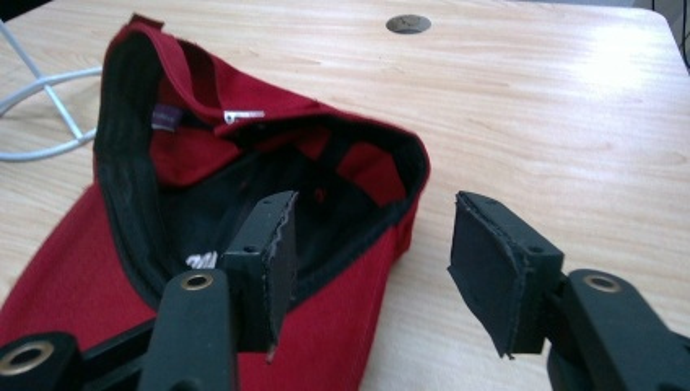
Distance (the red cap located at (x=243, y=204), the pale wooden worktop located at (x=554, y=106)) ... 247 millimetres.
sensor-to-spot at (x=240, y=225) distance ... 213 millimetres.
depth reading for the spot at (x=420, y=326) ... 174 millimetres.
depth order the pale wooden worktop located at (x=554, y=106) vs the small dark round disc located at (x=407, y=23) - farther ... The small dark round disc.
the red cap located at (x=243, y=204) depth (from camera) ... 223 millimetres.
further back: the spot at (x=591, y=176) or the spot at (x=622, y=31) ... The spot at (x=622, y=31).
Distance (the small dark round disc located at (x=407, y=23), the spot at (x=215, y=258)) ... 329 millimetres.
real distance the spot at (x=641, y=238) to the spot at (x=622, y=31) ... 260 millimetres.
